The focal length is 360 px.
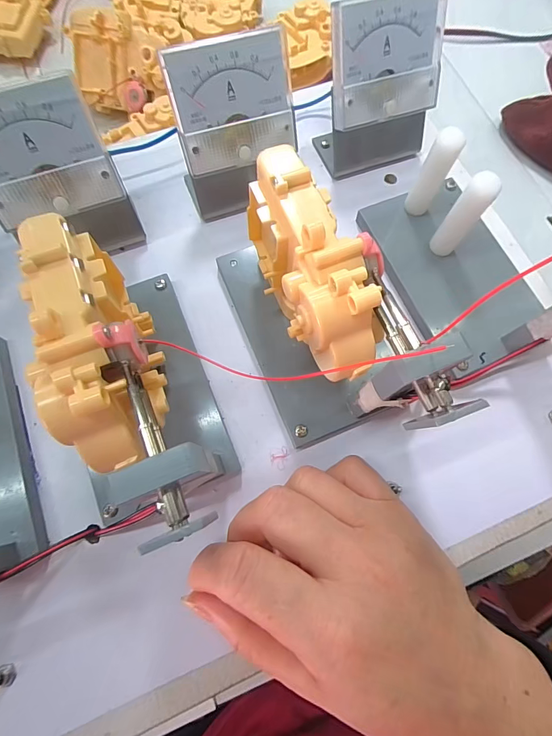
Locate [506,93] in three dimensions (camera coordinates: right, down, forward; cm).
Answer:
(23.3, -27.7, 36.8)

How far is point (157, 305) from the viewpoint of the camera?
20.7 cm

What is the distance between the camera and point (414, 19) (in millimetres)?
198

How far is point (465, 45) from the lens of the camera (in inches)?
15.13

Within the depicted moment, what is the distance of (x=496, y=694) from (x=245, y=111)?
0.291 meters

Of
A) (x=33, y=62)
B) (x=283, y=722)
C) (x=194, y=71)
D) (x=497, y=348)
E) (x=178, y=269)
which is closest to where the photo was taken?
(x=194, y=71)

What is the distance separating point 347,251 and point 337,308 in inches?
0.86

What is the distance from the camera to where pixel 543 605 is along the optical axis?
70.1 centimetres

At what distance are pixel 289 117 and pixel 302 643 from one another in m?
0.245

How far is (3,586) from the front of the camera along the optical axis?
0.551 feet

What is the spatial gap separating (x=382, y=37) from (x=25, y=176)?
202 mm

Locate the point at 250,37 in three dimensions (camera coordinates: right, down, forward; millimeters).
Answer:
(-12, -162, 179)

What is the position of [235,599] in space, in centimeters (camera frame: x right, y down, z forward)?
(-1.4, 8.3, 13.1)

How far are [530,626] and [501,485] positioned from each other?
0.740 m

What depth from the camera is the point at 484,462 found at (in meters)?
0.196

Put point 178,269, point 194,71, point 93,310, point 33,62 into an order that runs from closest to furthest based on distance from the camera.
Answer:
1. point 93,310
2. point 194,71
3. point 178,269
4. point 33,62

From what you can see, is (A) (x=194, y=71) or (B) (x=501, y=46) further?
(B) (x=501, y=46)

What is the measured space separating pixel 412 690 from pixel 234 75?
0.277m

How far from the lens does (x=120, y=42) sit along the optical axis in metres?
0.307

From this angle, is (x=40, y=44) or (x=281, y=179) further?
(x=40, y=44)

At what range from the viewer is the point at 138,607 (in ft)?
0.558

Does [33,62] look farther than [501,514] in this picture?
Yes

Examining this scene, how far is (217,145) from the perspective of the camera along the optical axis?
7.98 inches
